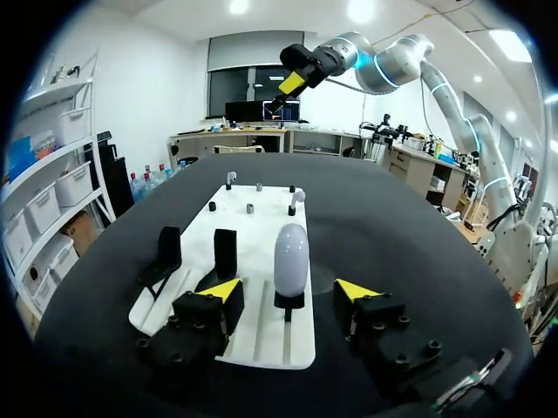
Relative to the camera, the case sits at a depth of 116mm.
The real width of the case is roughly 23mm.
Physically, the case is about 52mm in length.
